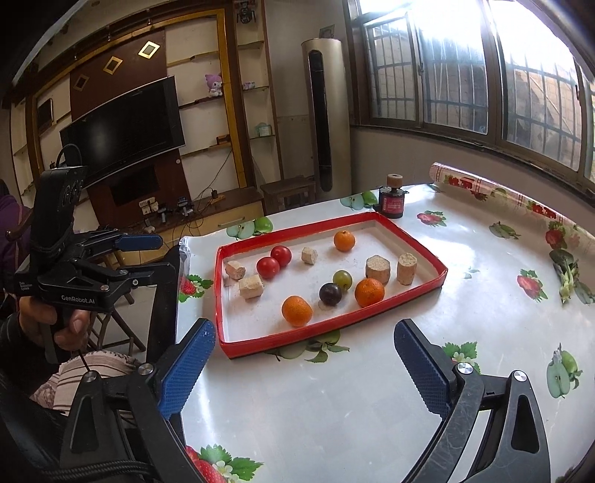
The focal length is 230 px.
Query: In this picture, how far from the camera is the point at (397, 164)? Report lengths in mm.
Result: Depth: 1641mm.
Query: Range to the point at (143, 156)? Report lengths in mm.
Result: 1490mm or so.
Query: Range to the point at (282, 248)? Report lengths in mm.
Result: The point at (282, 248) sits about 340mm away.
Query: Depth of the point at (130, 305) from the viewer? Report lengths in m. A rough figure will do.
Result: The camera is 1.37m from the point at (130, 305).
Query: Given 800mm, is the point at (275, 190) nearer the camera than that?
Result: no
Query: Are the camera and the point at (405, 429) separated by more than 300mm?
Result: no
